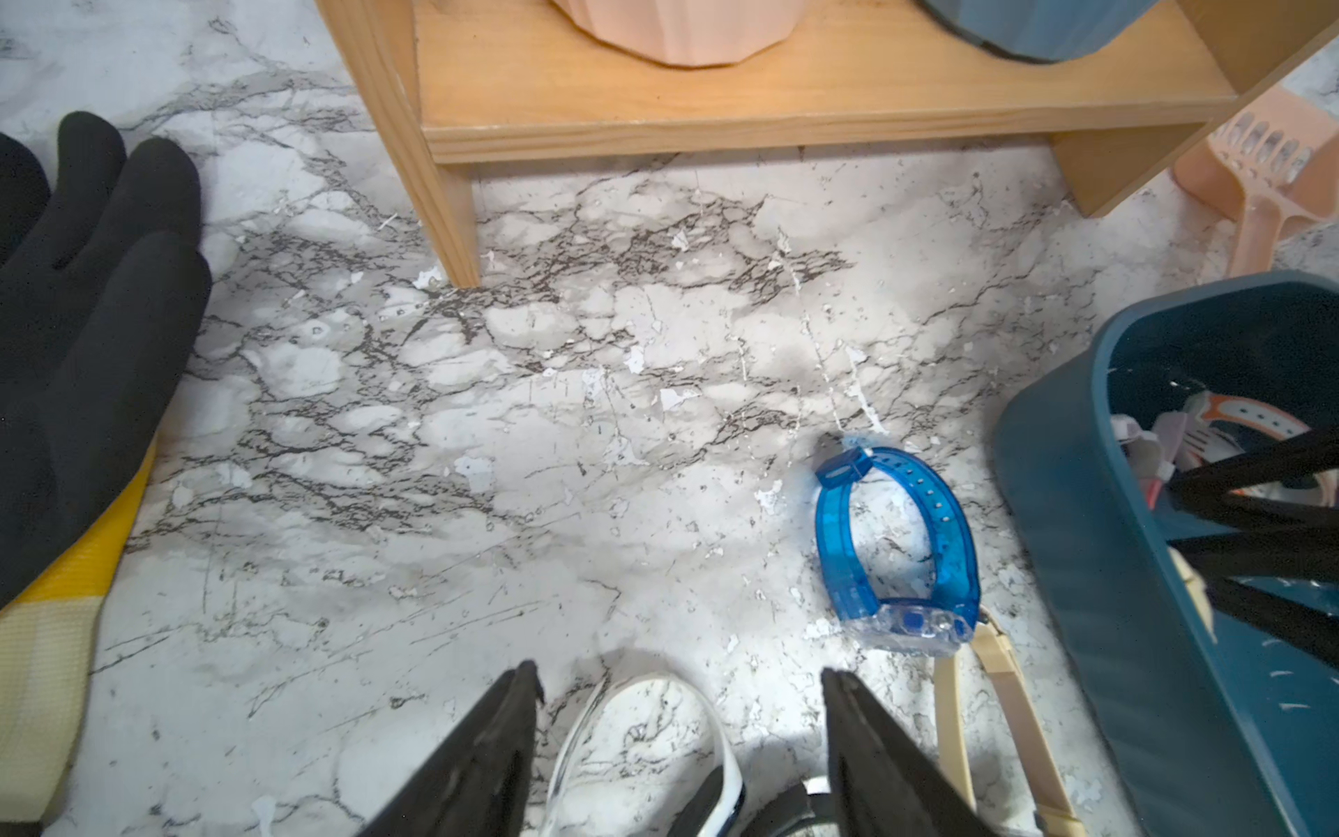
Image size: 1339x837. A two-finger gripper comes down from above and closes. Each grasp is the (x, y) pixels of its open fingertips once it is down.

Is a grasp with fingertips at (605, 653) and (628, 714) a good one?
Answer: Yes

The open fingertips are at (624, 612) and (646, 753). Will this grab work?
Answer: Yes

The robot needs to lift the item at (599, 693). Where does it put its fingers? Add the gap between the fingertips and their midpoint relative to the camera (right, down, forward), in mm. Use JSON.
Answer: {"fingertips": [[632, 638], [642, 727]], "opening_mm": 28, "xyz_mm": [-14, 90, 176]}

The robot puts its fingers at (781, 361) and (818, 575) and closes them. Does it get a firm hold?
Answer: No

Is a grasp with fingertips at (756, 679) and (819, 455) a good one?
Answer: No

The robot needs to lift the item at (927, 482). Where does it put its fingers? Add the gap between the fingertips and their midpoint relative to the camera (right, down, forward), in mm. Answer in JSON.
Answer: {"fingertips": [[863, 437], [917, 672]], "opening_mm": 90, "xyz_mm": [89, 48, 197]}

